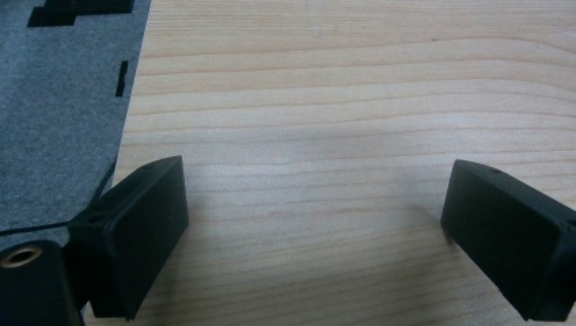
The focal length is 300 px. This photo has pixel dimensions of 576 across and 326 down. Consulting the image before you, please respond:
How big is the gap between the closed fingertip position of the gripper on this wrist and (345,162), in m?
0.016

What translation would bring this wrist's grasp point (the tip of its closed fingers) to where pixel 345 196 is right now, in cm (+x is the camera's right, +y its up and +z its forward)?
(1.2, -0.5, -0.2)

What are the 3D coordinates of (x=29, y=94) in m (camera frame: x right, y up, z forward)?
(-0.759, 0.202, 0.857)

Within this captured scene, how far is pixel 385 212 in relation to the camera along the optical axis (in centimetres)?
10.9

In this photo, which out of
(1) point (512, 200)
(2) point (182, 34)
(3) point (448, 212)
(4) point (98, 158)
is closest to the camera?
(1) point (512, 200)

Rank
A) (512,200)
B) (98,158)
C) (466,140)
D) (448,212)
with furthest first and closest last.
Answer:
(98,158) → (466,140) → (448,212) → (512,200)

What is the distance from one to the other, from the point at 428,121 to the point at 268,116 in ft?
0.224

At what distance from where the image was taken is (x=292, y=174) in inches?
4.51

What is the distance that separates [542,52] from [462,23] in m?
0.040

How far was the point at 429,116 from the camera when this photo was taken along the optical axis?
0.414 feet

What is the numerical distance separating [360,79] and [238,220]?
82 mm

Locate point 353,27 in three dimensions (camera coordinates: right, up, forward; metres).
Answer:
(0.033, 0.068, 0.147)

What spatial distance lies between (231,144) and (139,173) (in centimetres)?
4.6

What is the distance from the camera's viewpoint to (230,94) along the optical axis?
130 mm

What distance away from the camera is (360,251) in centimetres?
10.3

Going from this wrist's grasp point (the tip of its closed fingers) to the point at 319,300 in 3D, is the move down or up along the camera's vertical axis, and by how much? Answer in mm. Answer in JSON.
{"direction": "down", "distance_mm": 38}

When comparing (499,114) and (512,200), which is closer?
(512,200)

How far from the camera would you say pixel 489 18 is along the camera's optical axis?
5.96 inches

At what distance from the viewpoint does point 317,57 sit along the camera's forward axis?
0.139 metres

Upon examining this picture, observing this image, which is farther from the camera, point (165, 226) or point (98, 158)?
point (98, 158)

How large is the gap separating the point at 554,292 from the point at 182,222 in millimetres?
99

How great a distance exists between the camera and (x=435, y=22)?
0.149 metres

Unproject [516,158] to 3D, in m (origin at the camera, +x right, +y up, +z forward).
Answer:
(0.093, 0.002, 0.119)

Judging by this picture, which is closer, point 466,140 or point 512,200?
point 512,200

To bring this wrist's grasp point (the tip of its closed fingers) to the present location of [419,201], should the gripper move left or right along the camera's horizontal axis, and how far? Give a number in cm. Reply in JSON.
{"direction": "right", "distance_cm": 4.0}

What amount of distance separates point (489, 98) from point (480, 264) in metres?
0.086

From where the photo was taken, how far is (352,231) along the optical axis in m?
0.106
